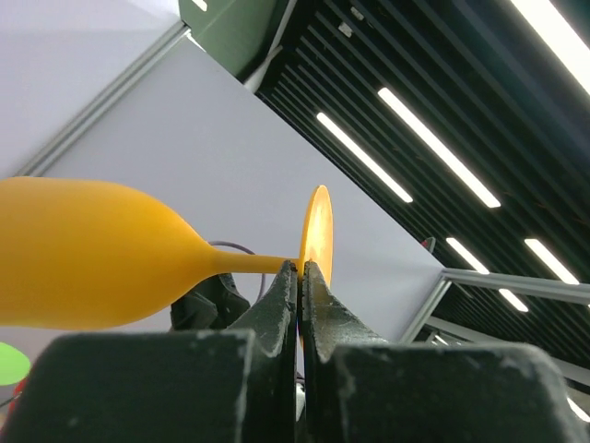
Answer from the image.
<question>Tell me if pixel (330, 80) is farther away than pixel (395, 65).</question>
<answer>Yes.</answer>
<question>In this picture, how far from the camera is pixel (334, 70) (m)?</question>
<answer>Approx. 2.68 meters.</answer>
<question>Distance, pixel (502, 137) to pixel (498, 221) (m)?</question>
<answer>Approx. 0.95 meters.</answer>
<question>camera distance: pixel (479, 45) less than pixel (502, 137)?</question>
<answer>Yes.</answer>
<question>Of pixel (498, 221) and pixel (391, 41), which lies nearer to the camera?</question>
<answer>Pixel (391, 41).</answer>
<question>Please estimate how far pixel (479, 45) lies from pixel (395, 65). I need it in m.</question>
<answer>Approx. 0.54 meters.</answer>
